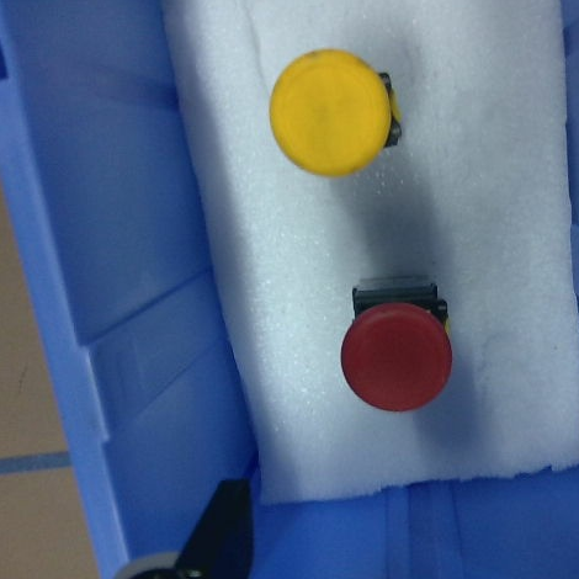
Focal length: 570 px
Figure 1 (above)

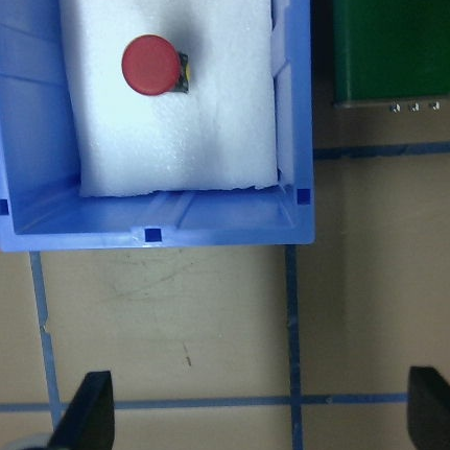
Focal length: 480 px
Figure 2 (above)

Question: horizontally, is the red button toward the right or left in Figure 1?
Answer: right

